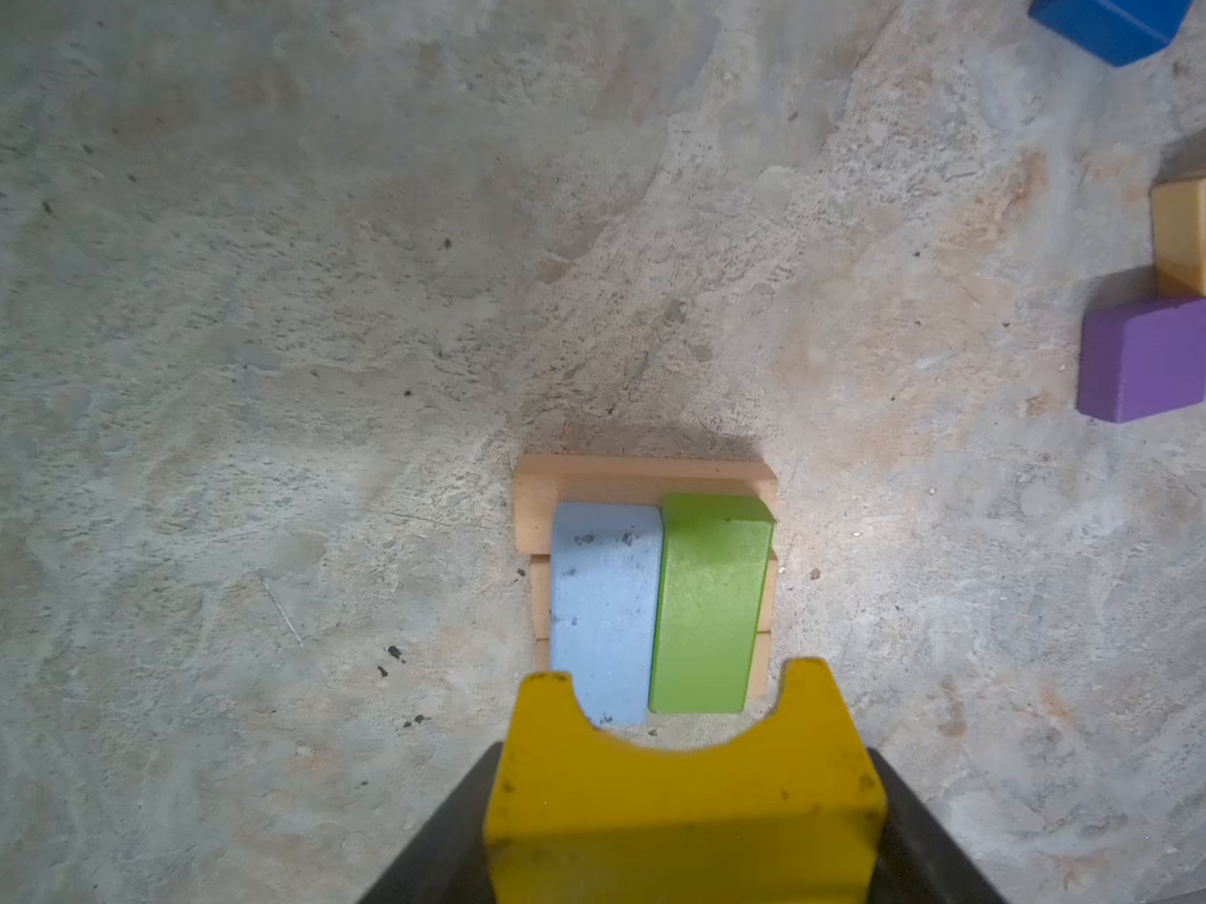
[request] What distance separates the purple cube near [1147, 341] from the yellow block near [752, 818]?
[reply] 16.7 centimeters.
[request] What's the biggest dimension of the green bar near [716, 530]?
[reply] 6.1 centimeters.
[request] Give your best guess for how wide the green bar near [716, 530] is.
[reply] 2.8 centimeters.
